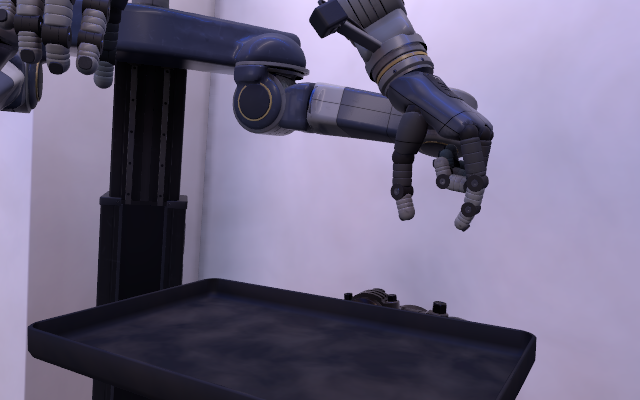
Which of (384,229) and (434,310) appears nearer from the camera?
(434,310)

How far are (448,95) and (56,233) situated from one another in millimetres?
1285

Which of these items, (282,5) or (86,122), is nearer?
(86,122)

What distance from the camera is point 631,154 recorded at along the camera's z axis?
123.9 cm

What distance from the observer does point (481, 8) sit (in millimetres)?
1399

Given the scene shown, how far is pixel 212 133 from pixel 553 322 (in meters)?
1.25

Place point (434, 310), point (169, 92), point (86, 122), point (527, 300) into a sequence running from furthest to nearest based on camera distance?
point (86, 122) > point (527, 300) > point (169, 92) > point (434, 310)

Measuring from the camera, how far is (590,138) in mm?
1281

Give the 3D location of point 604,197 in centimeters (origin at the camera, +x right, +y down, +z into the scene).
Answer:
(68.6, -0.6, 127.1)

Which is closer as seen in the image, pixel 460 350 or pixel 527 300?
pixel 460 350

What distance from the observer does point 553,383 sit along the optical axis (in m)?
1.35

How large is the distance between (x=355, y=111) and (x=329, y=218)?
84.9cm

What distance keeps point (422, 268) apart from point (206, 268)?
0.83m

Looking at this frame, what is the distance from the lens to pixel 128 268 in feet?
3.39

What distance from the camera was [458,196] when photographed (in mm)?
1451

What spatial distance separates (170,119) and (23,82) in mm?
302

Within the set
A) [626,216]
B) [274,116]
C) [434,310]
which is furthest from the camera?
[626,216]

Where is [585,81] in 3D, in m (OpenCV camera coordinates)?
(0.645, -0.288, 1.281)

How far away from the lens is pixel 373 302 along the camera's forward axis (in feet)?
1.79

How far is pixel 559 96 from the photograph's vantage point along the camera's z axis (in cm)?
131.2

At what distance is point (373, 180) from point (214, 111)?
0.67m

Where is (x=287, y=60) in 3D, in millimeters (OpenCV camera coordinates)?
(-54, -233, 880)

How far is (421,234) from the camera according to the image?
151.0 centimetres
